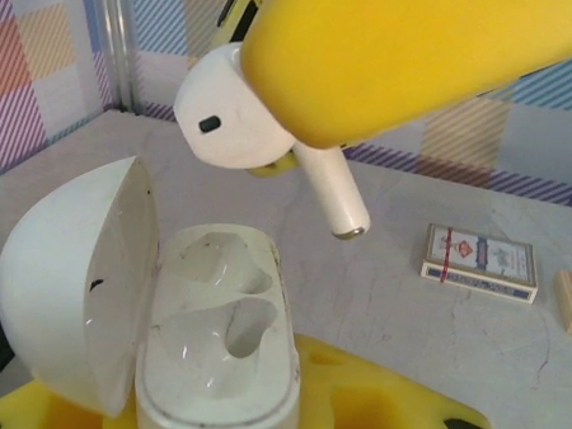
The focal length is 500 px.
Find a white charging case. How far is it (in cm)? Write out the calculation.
Pixel: (214, 349)
Opposite edges: (25, 215), (297, 414)
Span in pixels = sqrt((297 - 25)^2 + (414 - 215)^2) = 337 px
Physical span ≈ 4.1 cm
Depth = focal length * physical span / span in pixels = 500 * 4.1 / 337 = 6.1 cm
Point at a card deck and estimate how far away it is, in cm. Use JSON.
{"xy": [478, 258], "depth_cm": 43.1}
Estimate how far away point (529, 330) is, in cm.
38.6
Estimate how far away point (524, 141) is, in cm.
58.4
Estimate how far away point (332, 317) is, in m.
0.405
